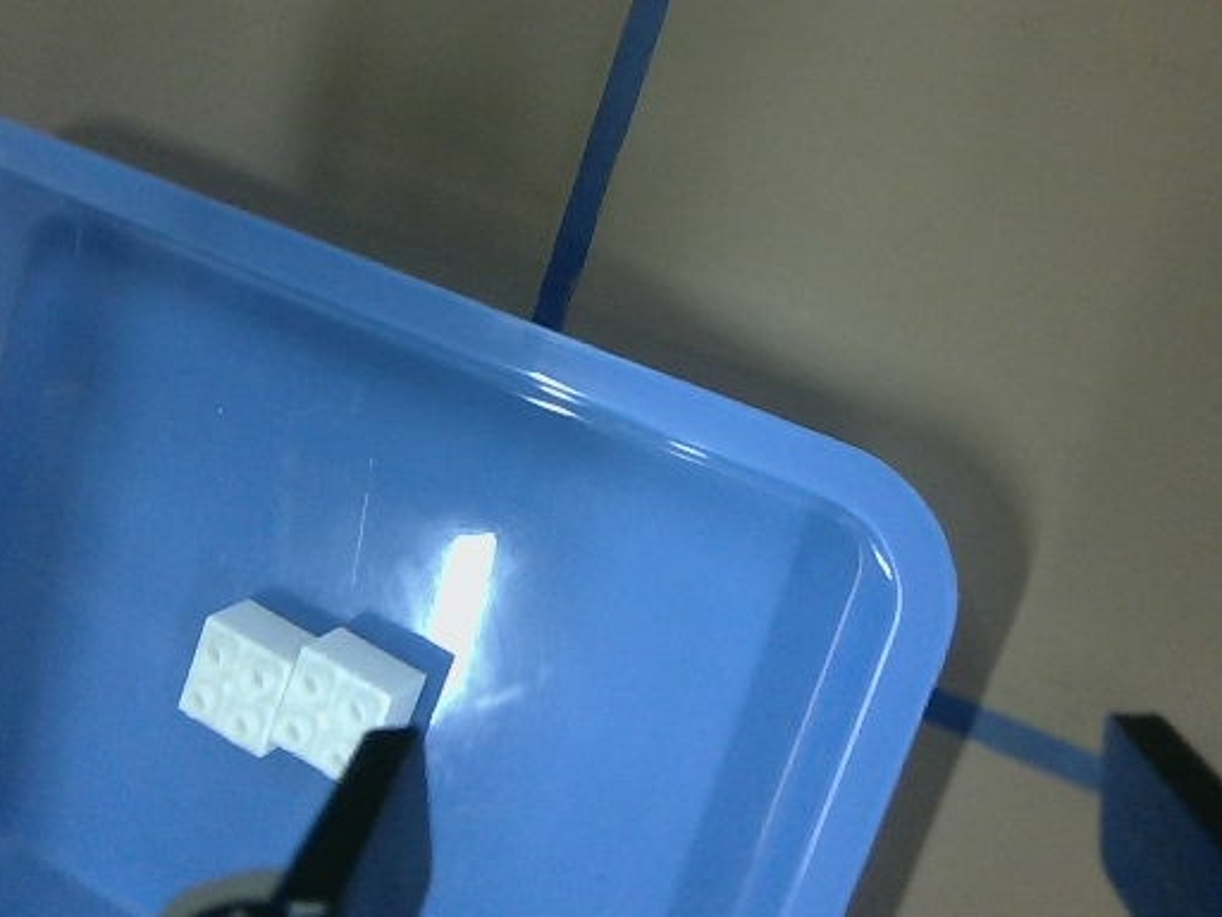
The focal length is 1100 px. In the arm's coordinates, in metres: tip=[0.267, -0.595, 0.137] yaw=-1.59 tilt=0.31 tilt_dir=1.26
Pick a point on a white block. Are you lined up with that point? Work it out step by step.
White block: at (249, 648)
Going straight down, the gripper lands at: (866, 576)
Error right in the image ≈ -0.178 m
Error up in the image ≈ -0.028 m
Image right, in the arm's axes = (cos(yaw), sin(yaw)) = (cos(-1.59), sin(-1.59)) = (-0.019, -1.000)
Image up, in the arm's axes = (-sin(yaw), cos(yaw)) = (1.000, -0.019)
Move = error right * image right + error up * image up = -0.178 * (-0.019, -1.000) + (-0.028) * (1.000, -0.019) = (-0.025, 0.179) m
Goal = tip + move = (0.267, -0.595) + (-0.025, 0.179) = (0.242, -0.416) m
Length of the move = sqrt((-0.025)^2 + 0.179^2) = 0.181 m
Lined up (within 0.02 m)? 0.181 >= 0.02, so no
